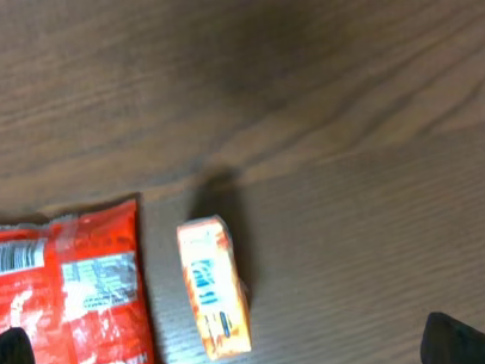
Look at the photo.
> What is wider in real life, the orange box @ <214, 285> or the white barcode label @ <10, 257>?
the orange box
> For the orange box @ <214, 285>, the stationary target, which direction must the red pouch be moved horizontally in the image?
right
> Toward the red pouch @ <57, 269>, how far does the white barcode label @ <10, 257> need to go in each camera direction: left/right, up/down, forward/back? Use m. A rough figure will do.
right by 0.03m / down by 0.01m / back by 0.00m
